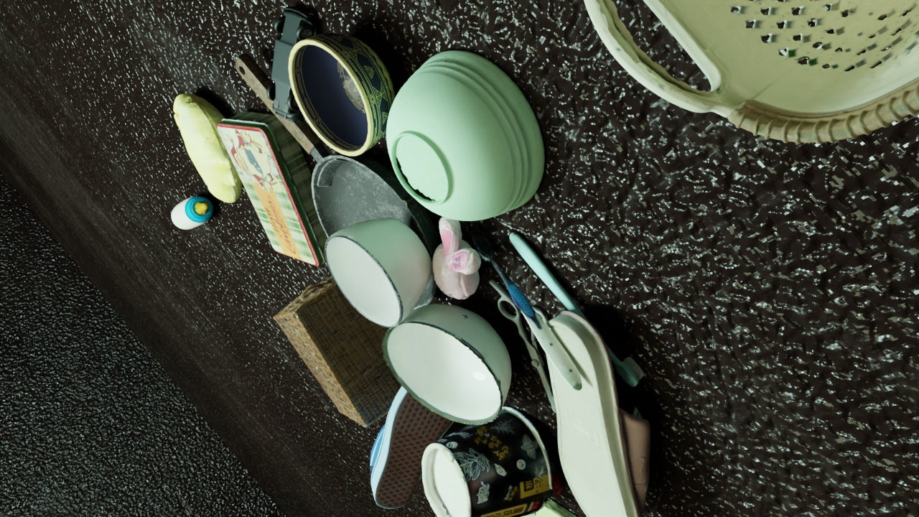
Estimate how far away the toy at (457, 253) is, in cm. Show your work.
Edges: (458, 221), (450, 298)
True size across the line of sight ≈ 7.7 cm
Size in pixels = sqrt((458 - 450)^2 + (298 - 221)^2) = 77 px
Focal length ≈ 660 px
Depth = focal length * true size / size in pixels = 660 * 7.7 / 77 = 66.0 cm
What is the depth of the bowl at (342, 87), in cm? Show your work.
Edges: (341, 35), (342, 154)
True size across the line of sight ≈ 11.3 cm
Size in pixels = sqrt((342 - 341)^2 + (154 - 35)^2) = 119 px
Depth = focal length * true size / size in pixels = 660 * 11.3 / 119 = 62.7 cm
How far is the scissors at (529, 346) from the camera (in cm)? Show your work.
Edges: (489, 280), (554, 403)
True size across the line of sight ≈ 14.9 cm
Size in pixels = sqrt((554 - 489)^2 + (403 - 280)^2) = 139 px
Depth = focal length * true size / size in pixels = 660 * 14.9 / 139 = 70.7 cm
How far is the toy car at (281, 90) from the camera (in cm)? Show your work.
Edges: (299, 9), (283, 117)
True size across the line of sight ≈ 11.2 cm
Size in pixels = sqrt((299 - 283)^2 + (117 - 9)^2) = 109 px
Depth = focal length * true size / size in pixels = 660 * 11.2 / 109 = 67.8 cm
